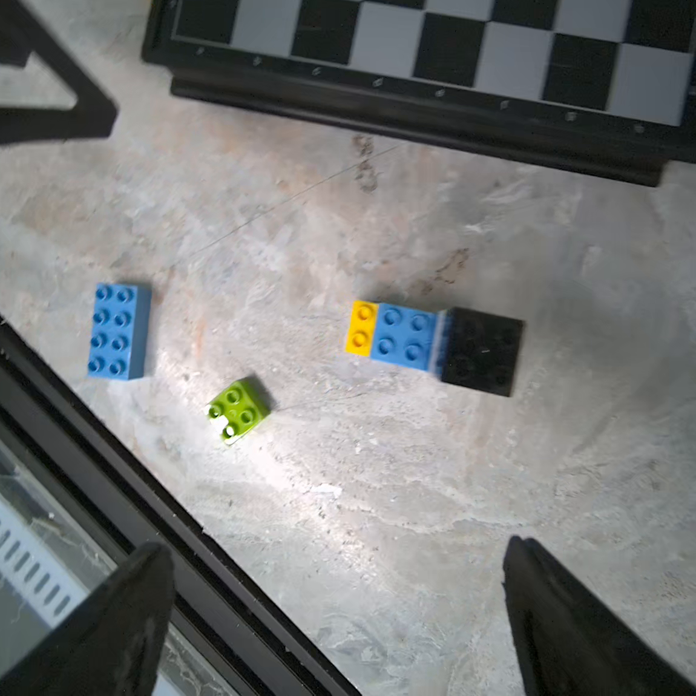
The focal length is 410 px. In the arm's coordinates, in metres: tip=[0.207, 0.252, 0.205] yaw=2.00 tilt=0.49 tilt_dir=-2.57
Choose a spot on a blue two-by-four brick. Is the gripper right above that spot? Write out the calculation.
Blue two-by-four brick: pixel (121, 316)
Where the gripper would land: (355, 408)
Offset right in the image: about -0.167 m
Offset up in the image: about 0.062 m
Image right, in the arm's axes = (cos(yaw), sin(yaw)) = (cos(2.00), sin(2.00)) = (-0.416, 0.909)
Image up, in the arm's axes = (-sin(yaw), cos(yaw)) = (-0.909, -0.416)
Move = offset right * image right + offset up * image up = -0.167 * (-0.416, 0.909) + 0.062 * (-0.909, -0.416) = (0.013, -0.178) m
Target = tip + move = (0.207, 0.252) + (0.013, -0.178) = (0.220, 0.074) m
Length of the move = sqrt(0.013^2 + (-0.178)^2) = 0.178 m
Lined up (within 0.02 m)? 0.178 >= 0.02, so no
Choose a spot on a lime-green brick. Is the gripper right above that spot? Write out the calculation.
Lime-green brick: pixel (238, 410)
Where the gripper would land: (355, 408)
Offset right in the image: about -0.083 m
Offset up in the image: about 0.001 m
Image right, in the arm's axes = (cos(yaw), sin(yaw)) = (cos(2.00), sin(2.00)) = (-0.416, 0.909)
Image up, in the arm's axes = (-sin(yaw), cos(yaw)) = (-0.909, -0.416)
Move = offset right * image right + offset up * image up = -0.083 * (-0.416, 0.909) + 0.001 * (-0.909, -0.416) = (0.034, -0.076) m
Target = tip + move = (0.207, 0.252) + (0.034, -0.076) = (0.241, 0.176) m
Length of the move = sqrt(0.034^2 + (-0.076)^2) = 0.083 m
Lined up (within 0.02 m)? 0.083 >= 0.02, so no
